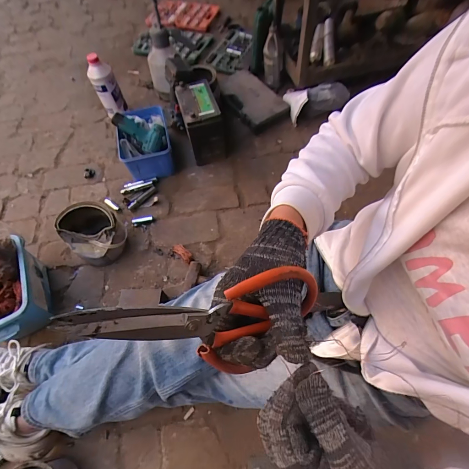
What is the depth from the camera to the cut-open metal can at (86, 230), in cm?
88.1
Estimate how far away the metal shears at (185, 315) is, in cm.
21.3
